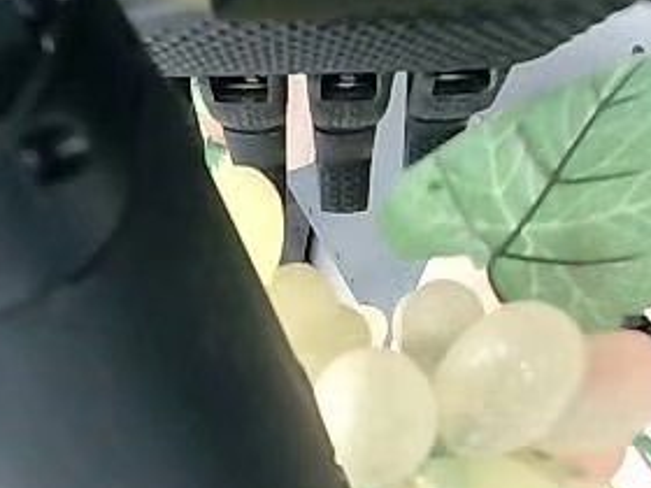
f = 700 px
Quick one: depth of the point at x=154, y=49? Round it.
0.08 m

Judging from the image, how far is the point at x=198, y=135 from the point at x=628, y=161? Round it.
0.13 m

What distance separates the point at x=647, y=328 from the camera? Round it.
0.38 m

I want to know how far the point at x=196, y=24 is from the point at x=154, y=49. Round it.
0.01 m

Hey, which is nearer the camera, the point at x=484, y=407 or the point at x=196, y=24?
the point at x=196, y=24

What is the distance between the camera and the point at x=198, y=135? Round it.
0.07 m

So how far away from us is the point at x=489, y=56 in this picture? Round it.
0.09 m

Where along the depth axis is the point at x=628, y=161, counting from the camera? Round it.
0.17 m

